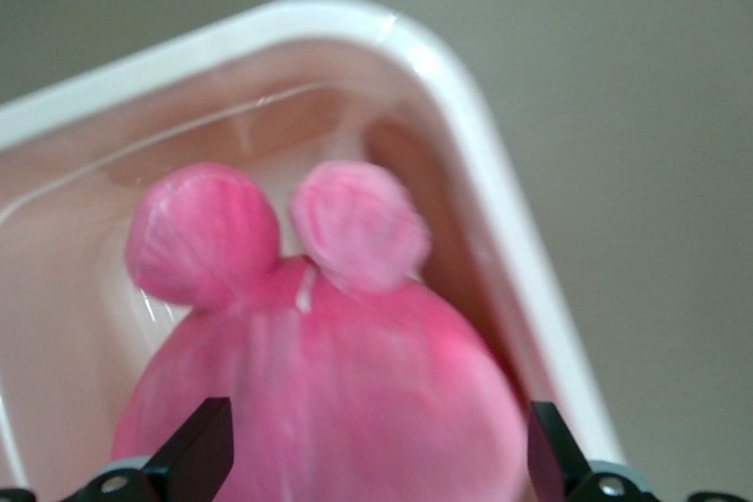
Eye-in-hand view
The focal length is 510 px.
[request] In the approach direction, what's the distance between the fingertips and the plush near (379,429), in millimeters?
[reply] around 10 mm
